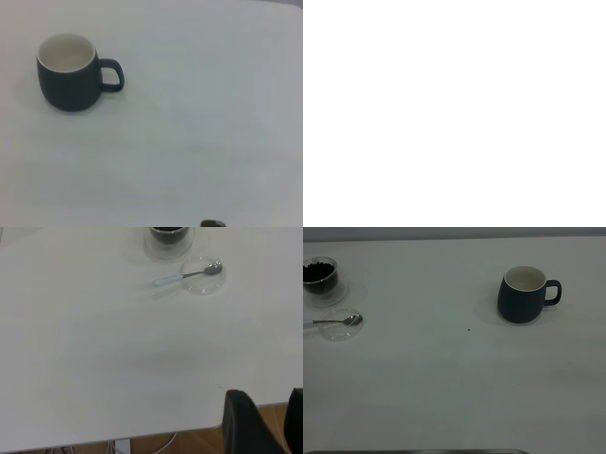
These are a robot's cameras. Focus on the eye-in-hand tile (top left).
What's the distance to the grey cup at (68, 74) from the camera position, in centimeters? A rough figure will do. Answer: Roughly 51 cm.
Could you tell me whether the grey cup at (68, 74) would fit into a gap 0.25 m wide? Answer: Yes
